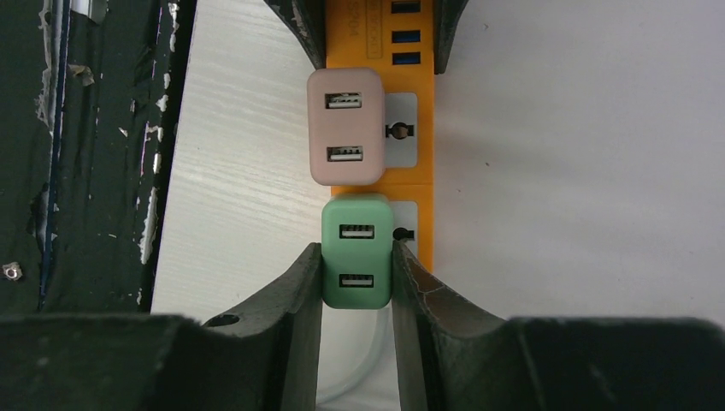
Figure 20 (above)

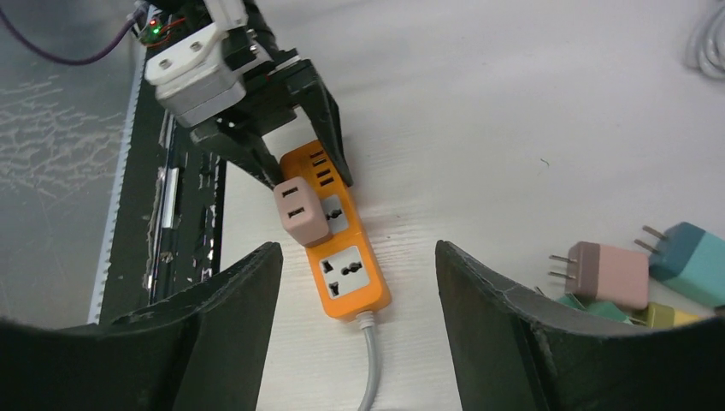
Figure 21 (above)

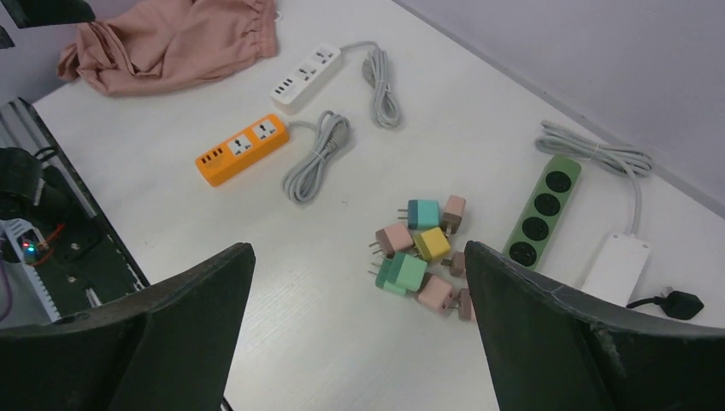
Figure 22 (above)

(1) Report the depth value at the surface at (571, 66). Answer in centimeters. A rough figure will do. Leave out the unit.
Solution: 60
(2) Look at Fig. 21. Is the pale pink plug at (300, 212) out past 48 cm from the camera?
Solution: no
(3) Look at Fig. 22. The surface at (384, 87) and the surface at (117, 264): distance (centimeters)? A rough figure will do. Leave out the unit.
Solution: 53
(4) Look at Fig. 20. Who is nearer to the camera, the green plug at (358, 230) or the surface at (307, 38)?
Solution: green plug at (358, 230)
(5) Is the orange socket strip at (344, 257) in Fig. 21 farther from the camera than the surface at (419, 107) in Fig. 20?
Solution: yes
